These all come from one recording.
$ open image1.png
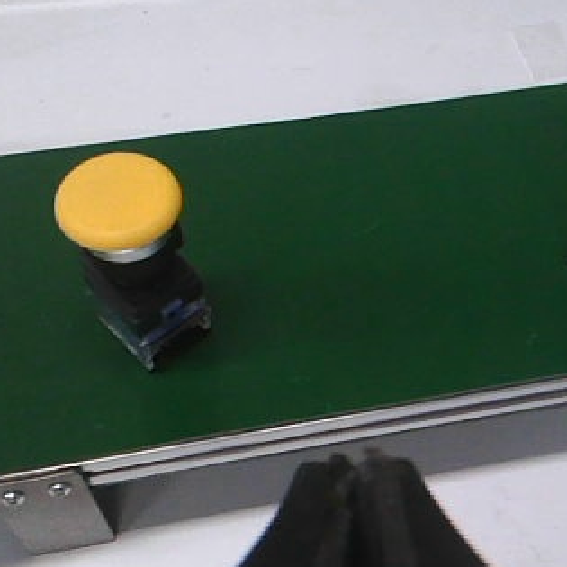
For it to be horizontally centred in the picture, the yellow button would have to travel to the right.
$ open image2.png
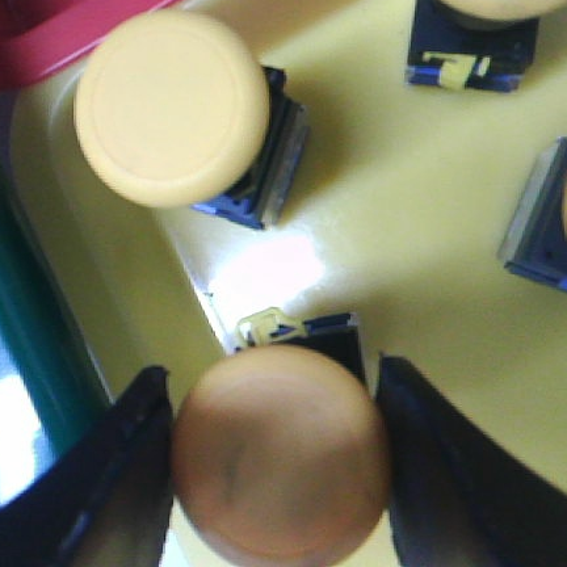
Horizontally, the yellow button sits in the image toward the left.
